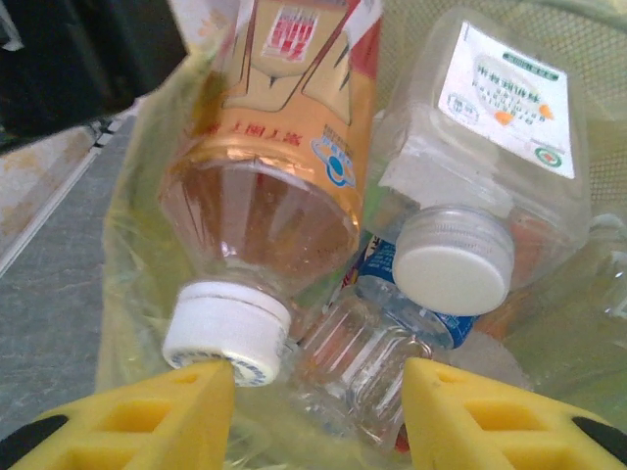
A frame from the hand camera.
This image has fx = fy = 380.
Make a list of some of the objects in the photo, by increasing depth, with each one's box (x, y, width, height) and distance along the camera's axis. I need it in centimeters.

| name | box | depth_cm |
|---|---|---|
| orange labeled plastic bottle | [160, 0, 222, 386] | 9.1 |
| clear plastic bottle | [365, 8, 225, 307] | 13.9 |
| clear plastic bottle | [355, 240, 122, 110] | 19.1 |

